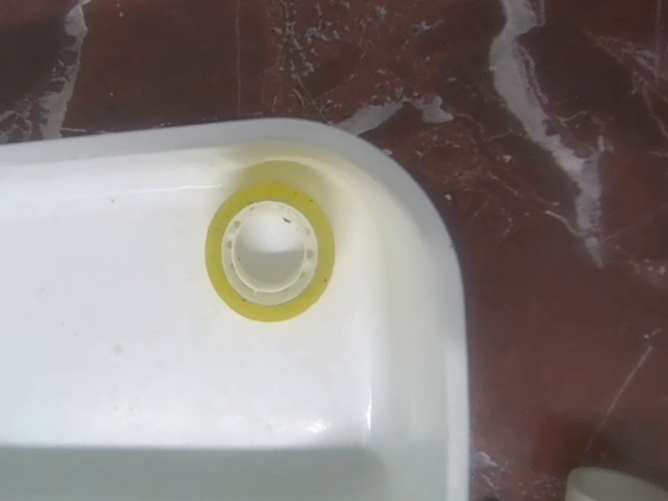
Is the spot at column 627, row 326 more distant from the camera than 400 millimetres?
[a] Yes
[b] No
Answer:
b
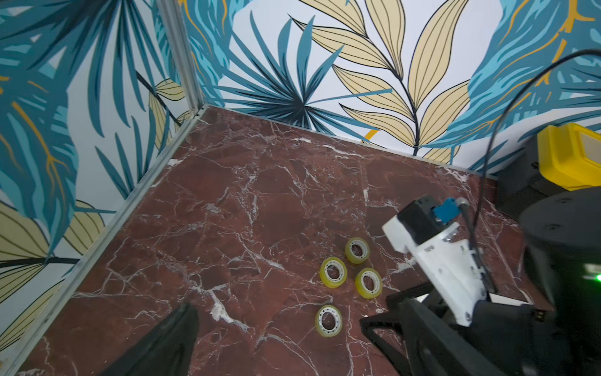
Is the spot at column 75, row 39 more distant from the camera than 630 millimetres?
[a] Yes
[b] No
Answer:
b
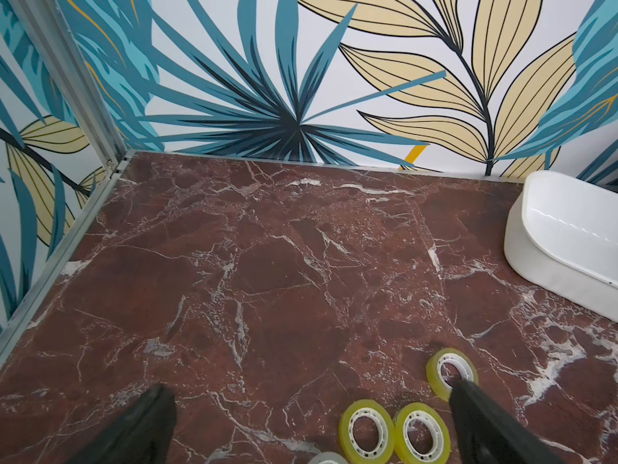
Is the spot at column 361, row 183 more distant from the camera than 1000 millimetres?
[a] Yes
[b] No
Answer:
b
